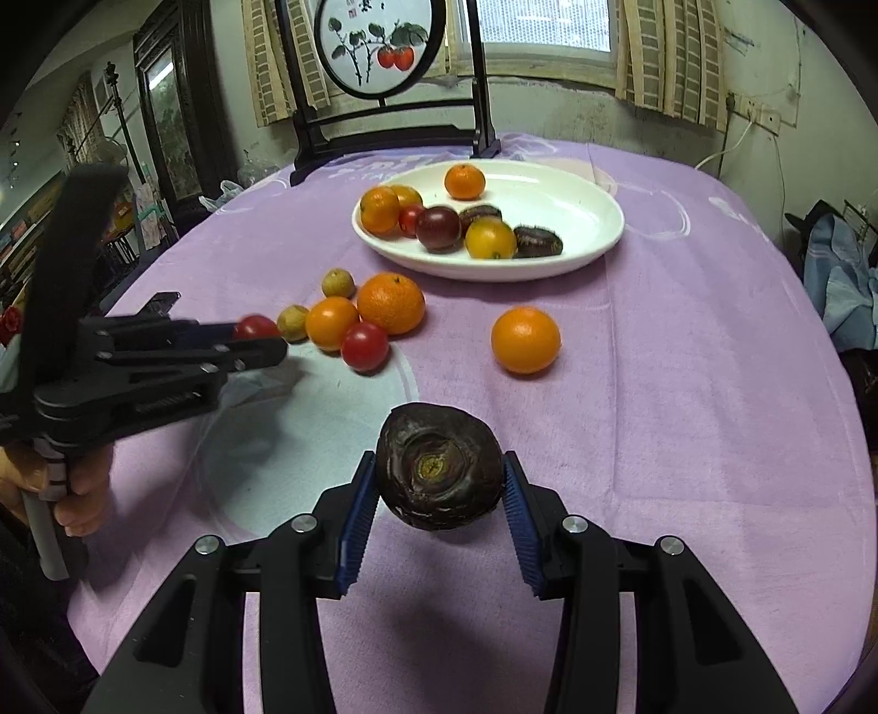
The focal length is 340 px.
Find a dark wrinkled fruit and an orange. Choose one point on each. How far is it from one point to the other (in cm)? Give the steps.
Dark wrinkled fruit: pixel (437, 457), depth ≈ 10.9 cm
Orange: pixel (525, 338), depth ≈ 17.5 cm
Difference in the image plane ≈ 6.5 cm
Depth difference = 17.5 - 10.9 = 6.6 cm
Distance = sqrt(difference in the image plane^2 + depth difference^2) = sqrt(6.5^2 + 6.6^2) = 9.3 cm
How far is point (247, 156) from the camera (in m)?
1.225
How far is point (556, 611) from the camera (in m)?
0.110
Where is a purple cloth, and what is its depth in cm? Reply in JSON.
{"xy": [693, 407], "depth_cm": 15.9}
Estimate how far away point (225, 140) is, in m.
1.095
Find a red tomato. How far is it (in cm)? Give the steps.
Position in the image: (364, 345)
Edge pixels: (354, 369), (375, 325)
Span in pixels = sqrt((375 - 354)^2 + (369 - 325)^2) = 49 px
Physical span ≈ 2.9 cm
Depth = focal length * physical span / span in pixels = 340 * 2.9 / 49 = 20.1 cm
